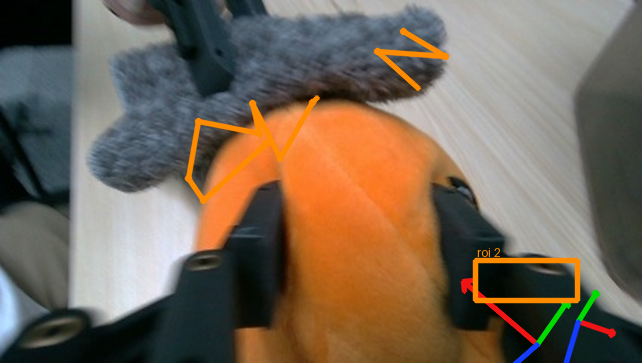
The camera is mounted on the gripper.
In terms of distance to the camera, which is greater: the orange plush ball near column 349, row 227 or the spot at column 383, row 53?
The spot at column 383, row 53
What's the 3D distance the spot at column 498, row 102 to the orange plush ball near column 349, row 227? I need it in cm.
~25.8 cm
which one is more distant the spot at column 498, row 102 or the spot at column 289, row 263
The spot at column 498, row 102
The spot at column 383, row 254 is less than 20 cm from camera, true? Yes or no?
Yes
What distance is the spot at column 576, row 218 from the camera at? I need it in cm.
~21.7 cm
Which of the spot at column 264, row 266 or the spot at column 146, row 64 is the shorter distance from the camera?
The spot at column 264, row 266
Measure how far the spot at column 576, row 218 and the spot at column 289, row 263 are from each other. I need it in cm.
~22.2 cm
